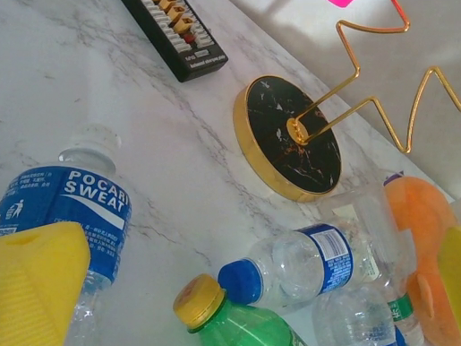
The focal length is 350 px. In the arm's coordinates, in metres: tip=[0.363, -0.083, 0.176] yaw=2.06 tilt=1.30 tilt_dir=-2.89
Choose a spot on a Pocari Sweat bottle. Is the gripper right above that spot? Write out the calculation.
Pocari Sweat bottle: at (73, 207)
Going straight down, the gripper lands at: (65, 329)
Error right in the picture ~ -0.030 m (as if seen from straight overhead; perspective puts the point's pixel right of the landing spot)
Error up in the picture ~ 0.039 m
Picture right, in the arm's axes = (cos(yaw), sin(yaw)) = (cos(2.06), sin(2.06)) = (-0.470, 0.883)
Picture up, in the arm's axes = (-sin(yaw), cos(yaw)) = (-0.883, -0.470)
Move = error right * picture right + error up * picture up = -0.030 * (-0.470, 0.883) + 0.039 * (-0.883, -0.470) = (-0.020, -0.045) m
Target = tip + move = (0.363, -0.083) + (-0.020, -0.045) = (0.343, -0.128) m
Length of the move = sqrt((-0.020)**2 + (-0.045)**2) = 0.049 m
Lined up (within 0.02 m)? 0.049 >= 0.02, so no
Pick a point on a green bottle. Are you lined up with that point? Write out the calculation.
Green bottle: at (234, 324)
Going straight down, the gripper lands at: (65, 329)
Error right in the picture ~ 0.083 m
Error up in the picture ~ 0.008 m
Picture right, in the arm's axes = (cos(yaw), sin(yaw)) = (cos(2.06), sin(2.06)) = (-0.470, 0.883)
Picture up, in the arm's axes = (-sin(yaw), cos(yaw)) = (-0.883, -0.470)
Move = error right * picture right + error up * picture up = 0.083 * (-0.470, 0.883) + 0.008 * (-0.883, -0.470) = (-0.046, 0.070) m
Target = tip + move = (0.363, -0.083) + (-0.046, 0.070) = (0.317, -0.013) m
Length of the move = sqrt((-0.046)**2 + 0.070**2) = 0.084 m
Lined up (within 0.02 m)? 0.084 >= 0.02, so no
